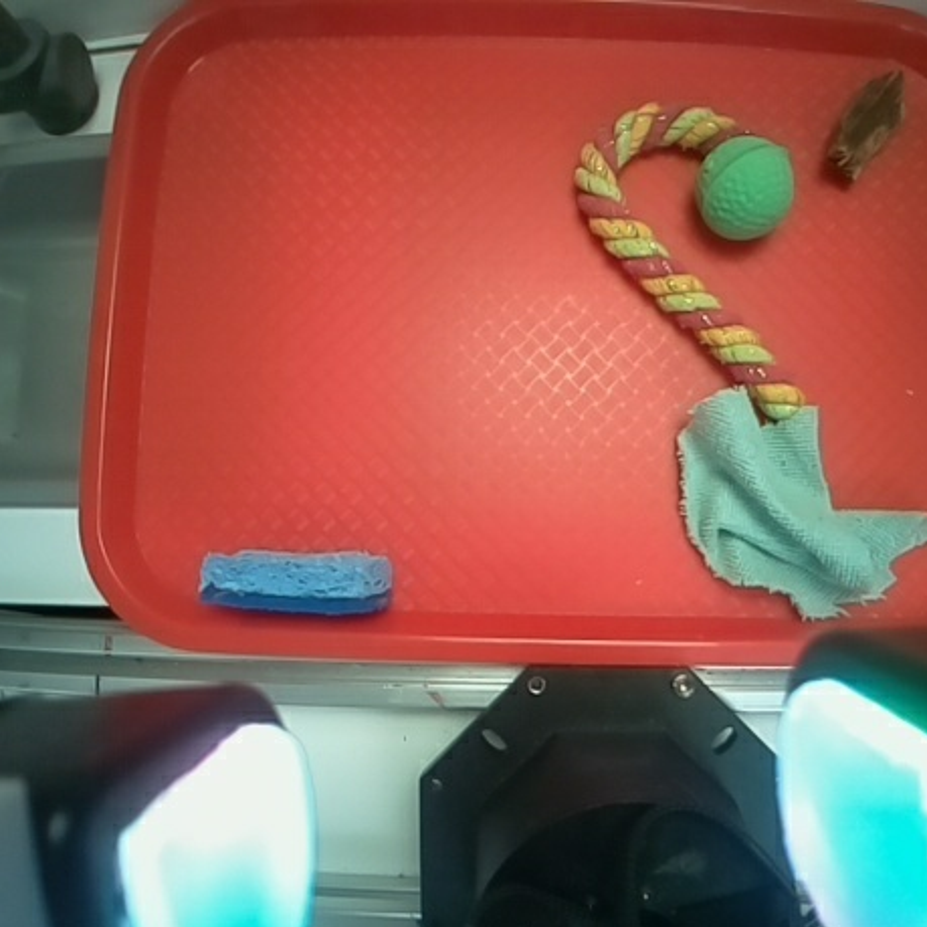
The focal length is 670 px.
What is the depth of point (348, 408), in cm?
29.3
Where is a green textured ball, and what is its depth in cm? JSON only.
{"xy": [748, 188], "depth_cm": 26.6}
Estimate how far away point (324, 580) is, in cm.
26.9
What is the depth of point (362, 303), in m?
0.296
